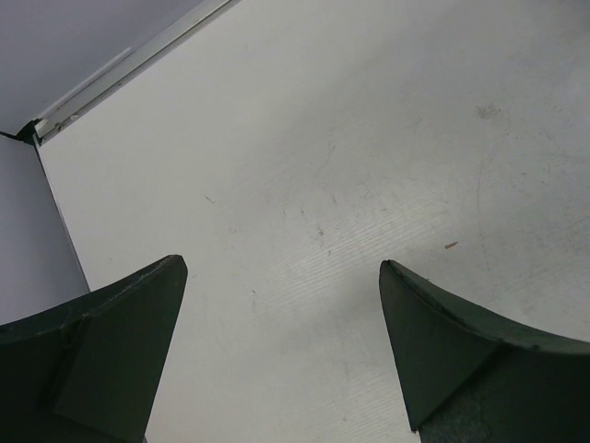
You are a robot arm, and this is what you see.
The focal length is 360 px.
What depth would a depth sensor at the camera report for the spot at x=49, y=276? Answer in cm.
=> 44.3cm
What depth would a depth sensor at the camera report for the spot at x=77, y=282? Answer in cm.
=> 45.1cm
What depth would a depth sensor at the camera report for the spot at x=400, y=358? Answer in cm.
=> 12.1cm
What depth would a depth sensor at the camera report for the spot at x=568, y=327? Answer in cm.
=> 30.4cm
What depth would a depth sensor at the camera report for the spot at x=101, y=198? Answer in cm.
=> 44.9cm
